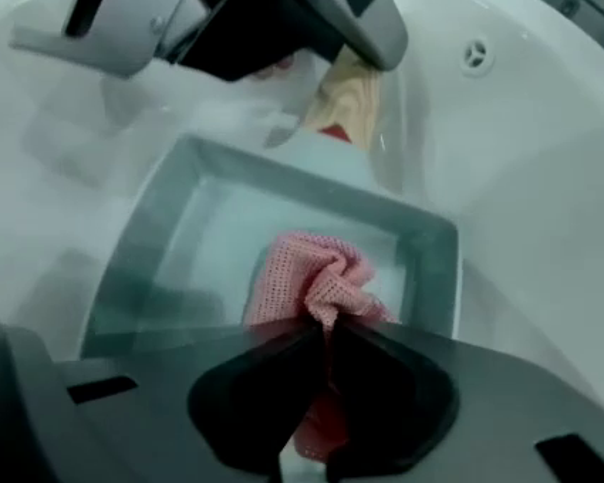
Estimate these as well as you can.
what's the real distance the scrubber at (313, 273) to the surface at (462, 94) -> Approximately 14.4 centimeters
Checking: how far is the handle at (348, 98) from my camera right now? -> Approximately 9.2 centimeters
What's the camera's distance to the surface at (462, 94)? -> Approximately 9.1 centimeters
What is the distance between the camera and the surface at (225, 151)? -> Approximately 10.3 centimeters
Between the handle at (348, 98) and the surface at (492, 308), what's the distance? -> Approximately 14.3 centimeters
The scrubber at (313, 273) — depth? -> Approximately 11.5 centimeters
